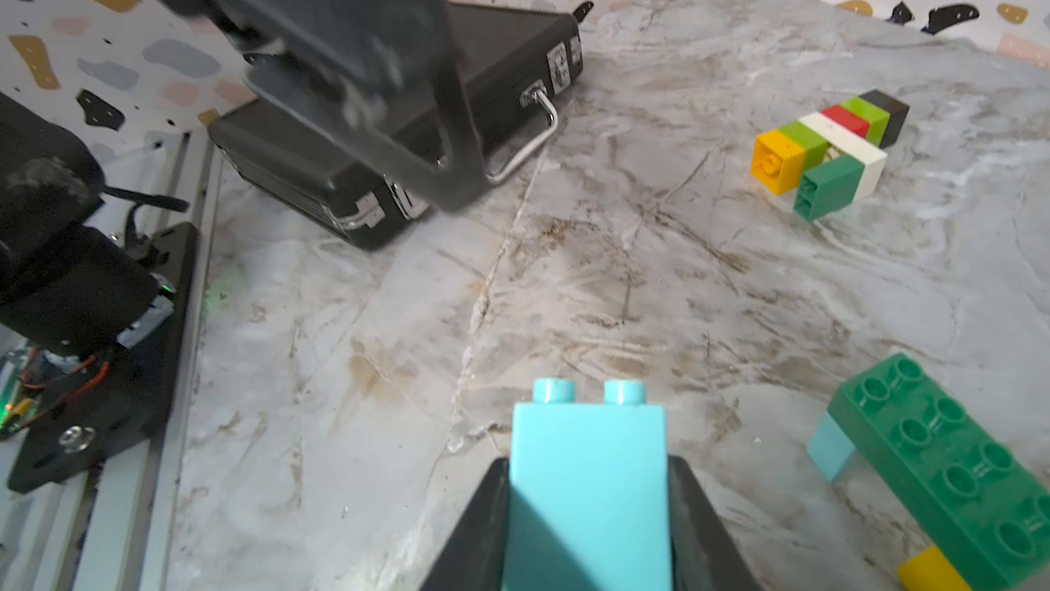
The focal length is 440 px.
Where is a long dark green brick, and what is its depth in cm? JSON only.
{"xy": [952, 472], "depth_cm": 14.2}
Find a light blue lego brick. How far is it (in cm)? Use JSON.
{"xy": [589, 452], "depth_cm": 8.8}
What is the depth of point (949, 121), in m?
0.36
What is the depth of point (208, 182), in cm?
43.6
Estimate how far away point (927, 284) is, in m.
0.26
